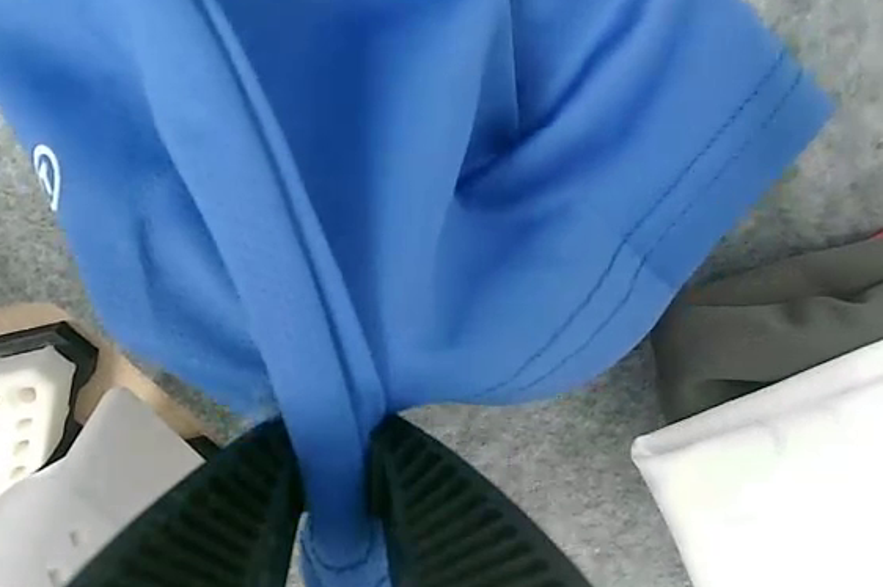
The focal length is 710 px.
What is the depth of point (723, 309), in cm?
19.1
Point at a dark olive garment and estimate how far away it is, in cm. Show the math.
Pixel: (758, 330)
Edges: (751, 269), (793, 374)
Apparent size = √((793 − 751)² + (374 − 269)²) = 113 px
Actual size ≈ 3.2 cm
Depth = focal length × actual size ÷ apparent size = 710 × 3.2 ÷ 113 = 20.1 cm
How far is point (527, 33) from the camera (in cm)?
16.2
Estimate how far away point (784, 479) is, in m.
0.181
